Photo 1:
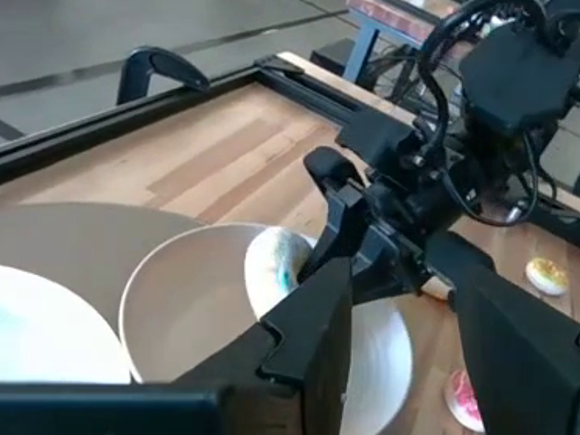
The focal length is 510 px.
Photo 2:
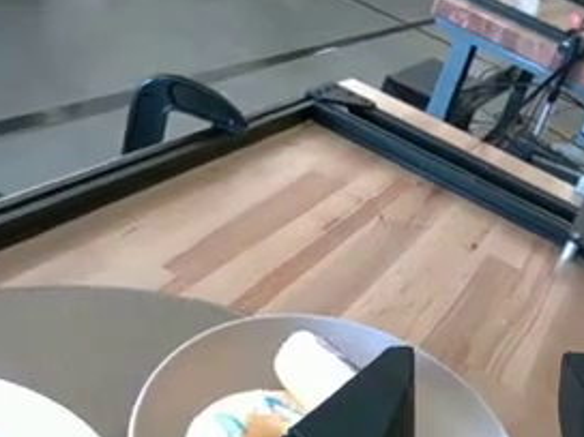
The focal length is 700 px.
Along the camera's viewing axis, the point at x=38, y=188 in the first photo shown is 17.7 in out.
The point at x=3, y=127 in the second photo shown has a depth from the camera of 101.1 in.
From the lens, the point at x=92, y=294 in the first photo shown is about 14.7 in away.
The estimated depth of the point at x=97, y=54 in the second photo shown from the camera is 131.3 in.
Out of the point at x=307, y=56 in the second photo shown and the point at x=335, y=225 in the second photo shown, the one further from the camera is the point at x=307, y=56 in the second photo shown.
